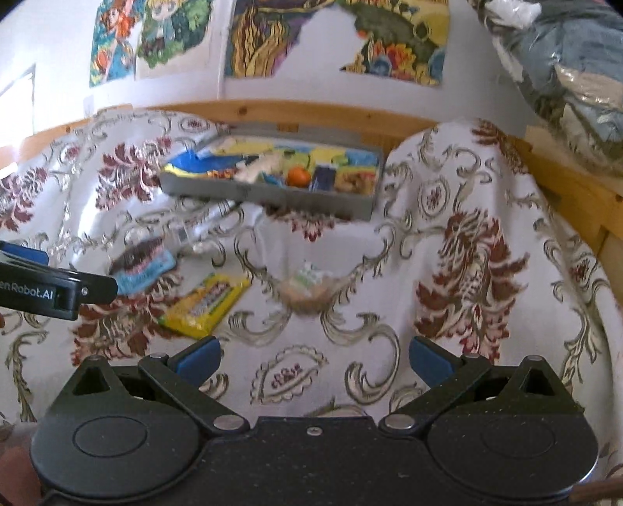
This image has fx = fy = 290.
depth to the grey tray at column 273, row 199: 15.6 inches
depth at the yellow packet at column 205, row 304: 11.1 inches
depth to the dark snack at column 142, row 267: 12.8 inches
farther one between pixel column 321, row 201 and pixel column 342, row 26: Pixel column 342, row 26
pixel column 338, row 91 range from camera: 23.3 inches
est. distance the yellow packet at column 205, row 304 to the grey tray at column 273, row 199: 7.2 inches
farthest of pixel column 234, row 260 and pixel column 488, row 249: Pixel column 234, row 260
pixel column 488, row 249 ↔ the dark snack at column 142, row 267 distance: 15.4 inches
